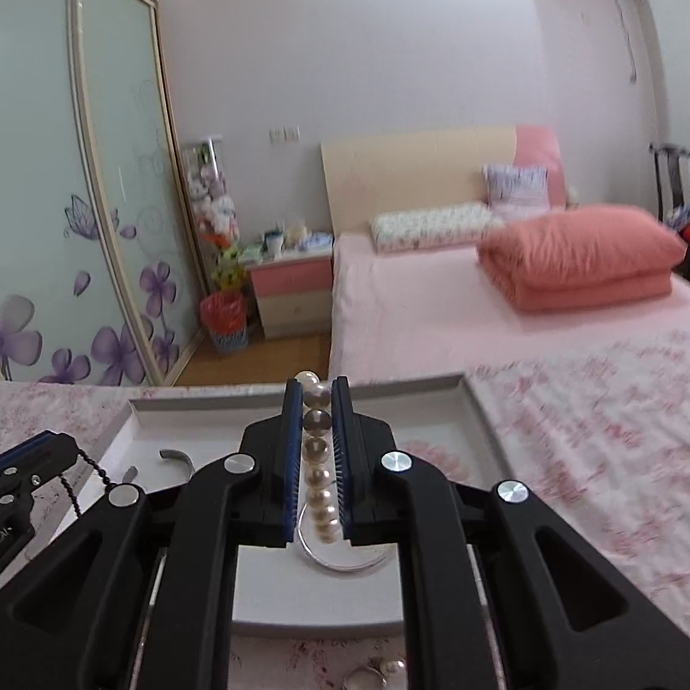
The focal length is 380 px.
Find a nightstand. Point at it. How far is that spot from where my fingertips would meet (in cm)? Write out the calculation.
Where the fingertips would meet: at (320, 399), depth ≈ 12.9 cm
Nightstand: at (292, 285), depth ≈ 199.8 cm
Ahead = object depth - fingertip depth = 199.8 - 12.9 = 186.9 cm
Right of the fingertips ≈ -13.4 cm
Down from the fingertips ≈ -8.6 cm
Distance = √(ahead² + right² + down²) = √(186.9² + (-13.4)² + (-8.6)²) = 187.6 cm
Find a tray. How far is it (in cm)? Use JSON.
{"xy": [438, 420], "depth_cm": 29.5}
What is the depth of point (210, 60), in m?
1.90
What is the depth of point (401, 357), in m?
0.96
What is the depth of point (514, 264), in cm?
104.8
